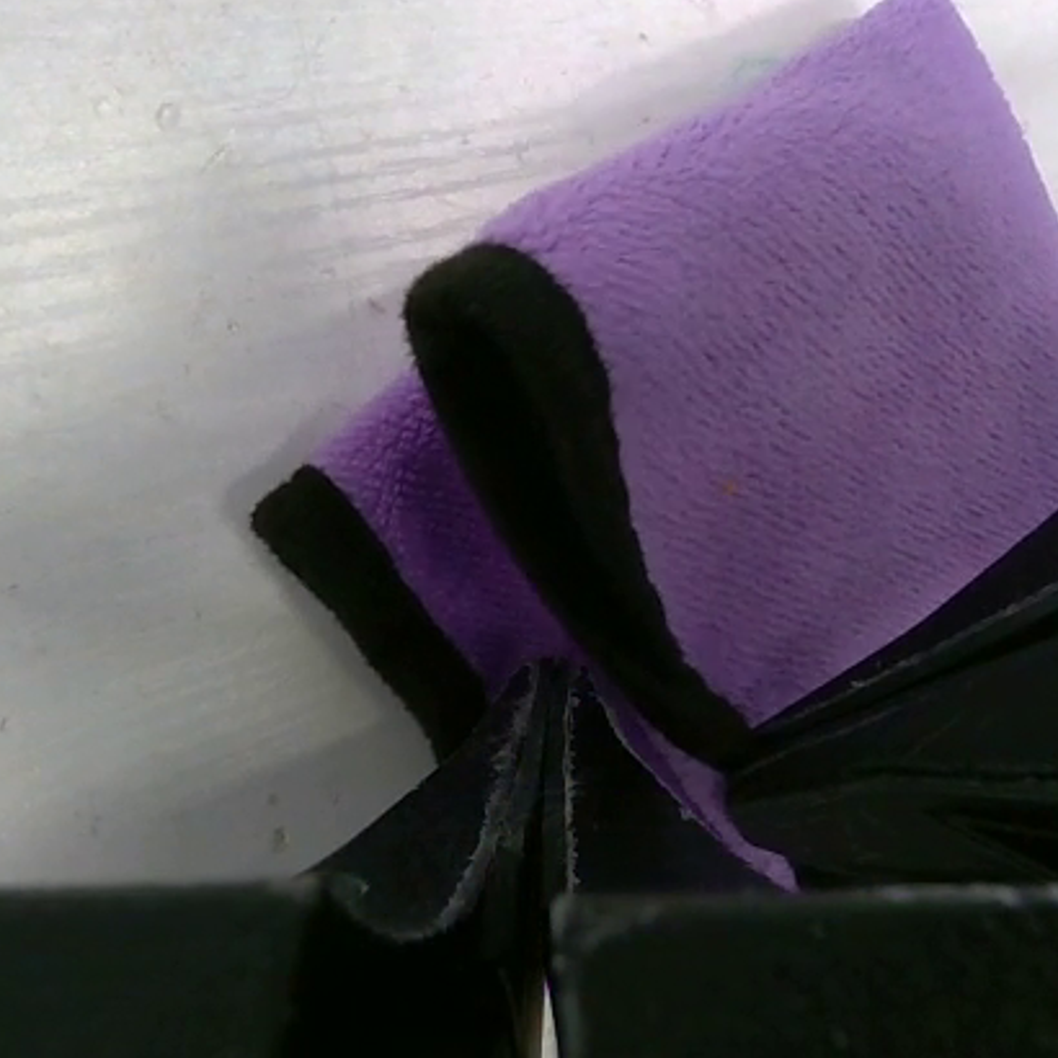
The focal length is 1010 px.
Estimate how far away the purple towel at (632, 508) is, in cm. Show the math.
Actual size ≈ 13.8 cm
Endpoints: (427, 726), (1008, 110)
Size in the image = √((1008 − 427)² + (726 − 110)²) = 847 px
Distance from the camera = focal length × actual size / size in the image = 1010 × 13.8 / 847 = 16.5 cm
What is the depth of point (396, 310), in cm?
14.6
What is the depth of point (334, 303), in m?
0.141
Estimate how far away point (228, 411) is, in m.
0.134
